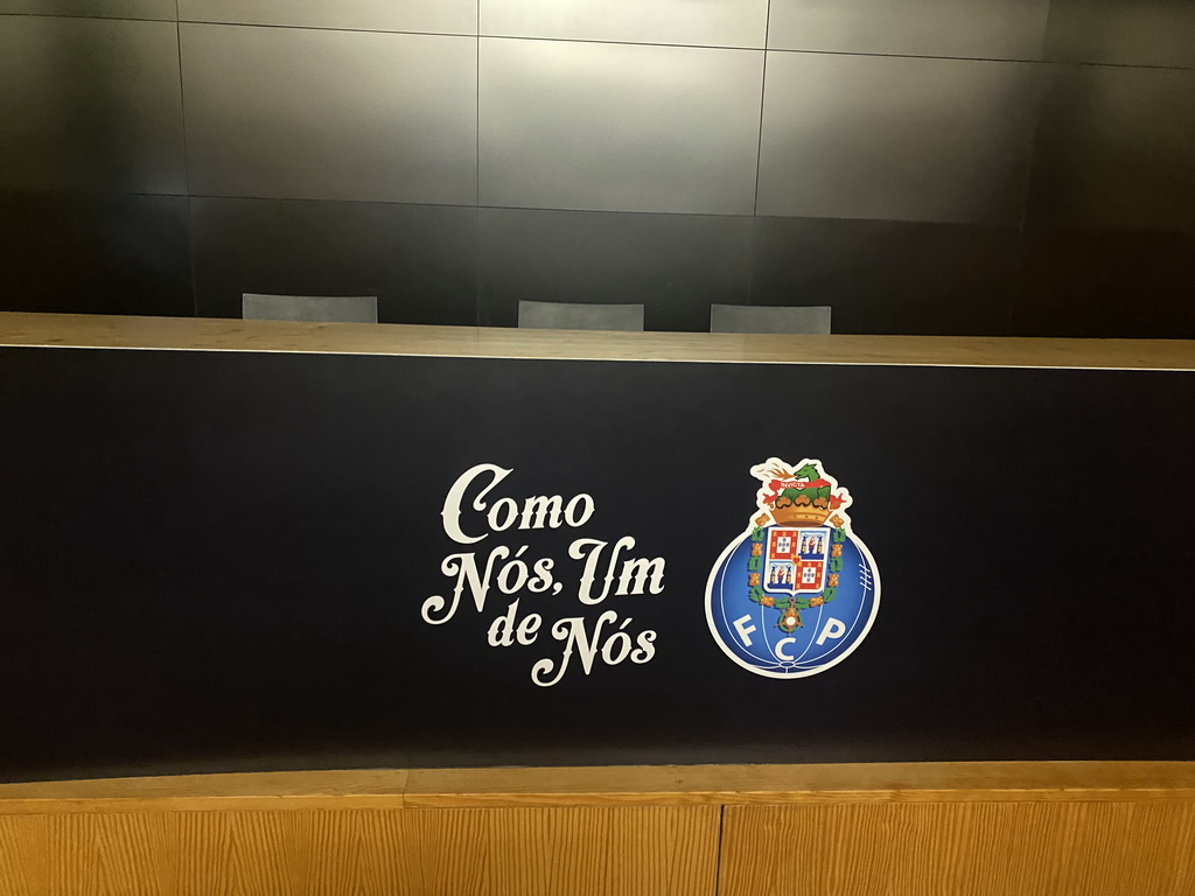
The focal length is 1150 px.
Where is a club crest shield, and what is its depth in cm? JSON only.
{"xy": [794, 578], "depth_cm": 210.5}
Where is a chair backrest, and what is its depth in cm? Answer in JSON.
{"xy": [309, 307], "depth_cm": 381.1}
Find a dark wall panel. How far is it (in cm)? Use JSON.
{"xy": [330, 114], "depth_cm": 453.6}
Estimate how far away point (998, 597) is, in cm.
214.4
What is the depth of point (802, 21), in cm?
453.6
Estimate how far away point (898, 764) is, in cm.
218.7
